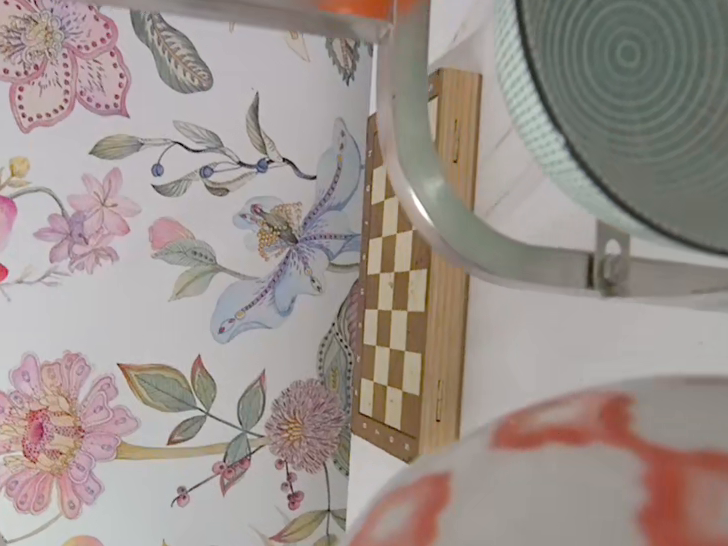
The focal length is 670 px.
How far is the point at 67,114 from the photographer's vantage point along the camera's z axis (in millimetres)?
611

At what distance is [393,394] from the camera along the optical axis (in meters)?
0.482

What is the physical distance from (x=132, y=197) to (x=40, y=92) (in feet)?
0.394

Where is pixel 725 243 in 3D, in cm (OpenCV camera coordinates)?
(7.6, -0.5, 16.3)

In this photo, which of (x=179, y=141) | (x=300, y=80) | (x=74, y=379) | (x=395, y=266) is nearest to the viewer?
(x=395, y=266)

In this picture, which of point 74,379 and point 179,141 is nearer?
point 74,379

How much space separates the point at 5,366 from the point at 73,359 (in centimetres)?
6.3

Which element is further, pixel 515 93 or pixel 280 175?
pixel 280 175

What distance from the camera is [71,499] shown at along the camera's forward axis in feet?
1.966

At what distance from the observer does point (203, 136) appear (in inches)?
25.96

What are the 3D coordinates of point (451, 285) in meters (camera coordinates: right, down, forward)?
(0.052, 0.009, 0.445)

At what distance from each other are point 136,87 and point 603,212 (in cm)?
56.3

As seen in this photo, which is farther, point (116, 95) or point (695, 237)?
point (116, 95)

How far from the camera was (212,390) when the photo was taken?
656 millimetres

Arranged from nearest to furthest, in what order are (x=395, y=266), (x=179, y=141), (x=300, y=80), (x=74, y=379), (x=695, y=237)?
(x=695, y=237) → (x=395, y=266) → (x=74, y=379) → (x=179, y=141) → (x=300, y=80)

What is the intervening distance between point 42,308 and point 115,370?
88mm

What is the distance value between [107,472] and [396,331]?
334 mm

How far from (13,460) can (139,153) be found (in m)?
0.301

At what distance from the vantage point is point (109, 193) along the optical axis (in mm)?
624

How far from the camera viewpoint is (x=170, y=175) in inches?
25.44

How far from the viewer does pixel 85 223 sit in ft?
2.014

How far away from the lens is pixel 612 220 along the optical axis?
6.59 inches

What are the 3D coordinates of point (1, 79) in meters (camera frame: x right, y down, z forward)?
(-0.334, -0.166, 0.590)
